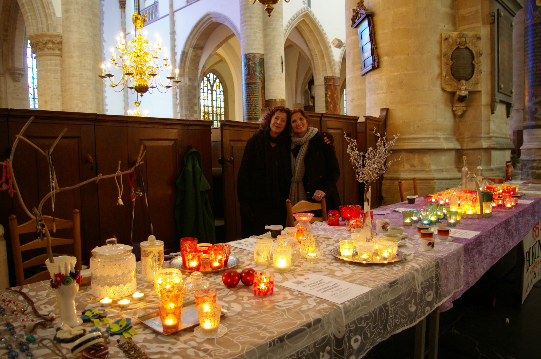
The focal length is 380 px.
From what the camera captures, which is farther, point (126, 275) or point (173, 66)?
point (173, 66)

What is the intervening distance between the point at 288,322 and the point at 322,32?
575 inches

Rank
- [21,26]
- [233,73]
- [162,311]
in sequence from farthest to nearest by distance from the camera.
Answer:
1. [233,73]
2. [21,26]
3. [162,311]

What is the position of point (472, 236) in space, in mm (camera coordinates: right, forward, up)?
(1107, 2061, -313)

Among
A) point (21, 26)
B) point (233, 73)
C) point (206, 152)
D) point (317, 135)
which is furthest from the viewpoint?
point (233, 73)

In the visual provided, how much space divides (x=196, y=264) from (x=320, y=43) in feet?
46.3

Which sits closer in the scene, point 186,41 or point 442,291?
point 442,291

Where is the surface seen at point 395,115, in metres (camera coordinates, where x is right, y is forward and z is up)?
(1.83, 5.49, 0.93)

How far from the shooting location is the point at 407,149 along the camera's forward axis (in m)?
5.43

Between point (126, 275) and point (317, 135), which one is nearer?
point (126, 275)

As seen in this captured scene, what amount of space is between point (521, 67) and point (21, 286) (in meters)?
9.81

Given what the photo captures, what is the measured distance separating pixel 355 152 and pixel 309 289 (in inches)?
43.8

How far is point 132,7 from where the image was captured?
54.3 feet

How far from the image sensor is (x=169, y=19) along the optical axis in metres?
14.7

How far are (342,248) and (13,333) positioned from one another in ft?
4.01

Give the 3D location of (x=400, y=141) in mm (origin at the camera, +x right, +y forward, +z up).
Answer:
(1911, 5500, 555)

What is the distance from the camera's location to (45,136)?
3.00 m

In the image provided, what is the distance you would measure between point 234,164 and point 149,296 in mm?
3046

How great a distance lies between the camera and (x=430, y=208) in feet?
7.92

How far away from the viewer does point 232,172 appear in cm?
429

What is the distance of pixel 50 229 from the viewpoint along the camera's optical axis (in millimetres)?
2307

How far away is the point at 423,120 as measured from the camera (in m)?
5.40

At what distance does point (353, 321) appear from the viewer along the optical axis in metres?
1.20
